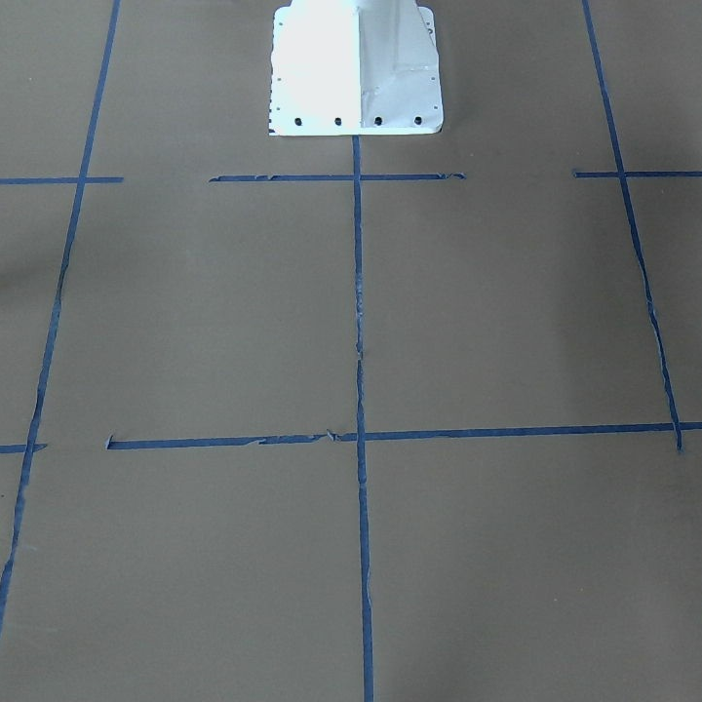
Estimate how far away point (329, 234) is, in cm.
95.7
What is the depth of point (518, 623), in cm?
75.4
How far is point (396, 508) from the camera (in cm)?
80.1
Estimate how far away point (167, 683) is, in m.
0.72
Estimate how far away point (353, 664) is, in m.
0.73
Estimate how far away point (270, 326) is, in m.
0.89
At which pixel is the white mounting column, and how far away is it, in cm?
(339, 67), 100.4 cm
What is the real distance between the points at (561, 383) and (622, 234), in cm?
25.8
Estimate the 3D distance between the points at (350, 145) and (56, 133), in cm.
43.9
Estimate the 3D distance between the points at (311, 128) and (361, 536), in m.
0.61
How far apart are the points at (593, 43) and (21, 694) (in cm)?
121.0
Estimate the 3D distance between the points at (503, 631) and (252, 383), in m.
0.42
